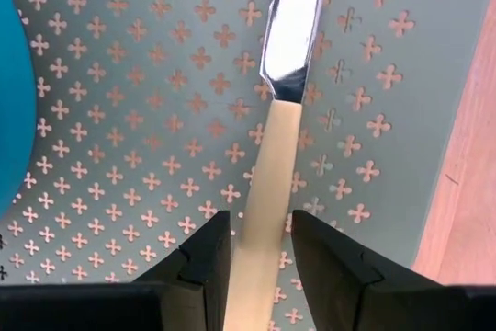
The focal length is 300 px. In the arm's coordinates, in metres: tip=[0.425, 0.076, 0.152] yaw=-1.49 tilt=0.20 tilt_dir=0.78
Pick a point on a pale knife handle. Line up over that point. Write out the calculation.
Pale knife handle: at (257, 252)
Where the gripper would land: (259, 220)
Error right in the picture ≈ 0.001 m
Error up in the picture ≈ -0.006 m
Picture right, in the arm's axes = (cos(yaw), sin(yaw)) = (cos(-1.49), sin(-1.49)) = (0.081, -0.997)
Picture up, in the arm's axes = (-sin(yaw), cos(yaw)) = (0.997, 0.081)
Move = error right × picture right + error up × picture up = 0.001 × (0.081, -0.997) + (-0.006) × (0.997, 0.081) = (-0.006, -0.001) m
Goal = tip + move = (0.425, 0.076) + (-0.006, -0.001) = (0.419, 0.075) m
Length of the move = √((-0.006)² + (-0.001)²) = 0.006 m
Lined up to begin with (within 0.02 m)? 0.006 < 0.02, so yes
